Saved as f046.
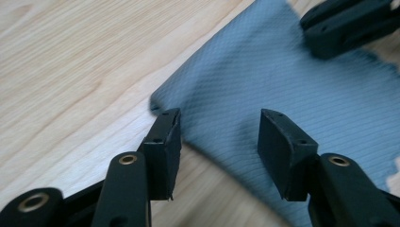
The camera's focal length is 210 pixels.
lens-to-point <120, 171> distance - 61mm
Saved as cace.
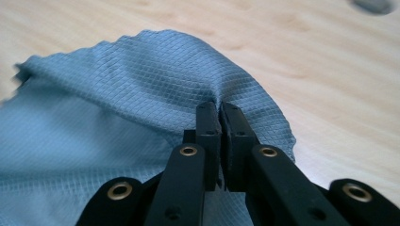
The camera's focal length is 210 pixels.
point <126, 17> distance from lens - 218mm
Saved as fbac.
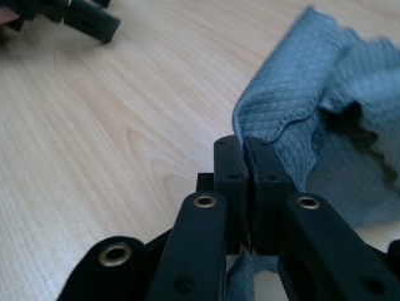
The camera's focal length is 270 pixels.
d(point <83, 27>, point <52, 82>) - 53mm
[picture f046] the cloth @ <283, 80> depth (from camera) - 127mm
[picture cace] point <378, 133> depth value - 161mm
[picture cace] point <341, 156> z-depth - 152mm
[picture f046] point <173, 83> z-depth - 99mm
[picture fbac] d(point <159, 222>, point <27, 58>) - 196mm
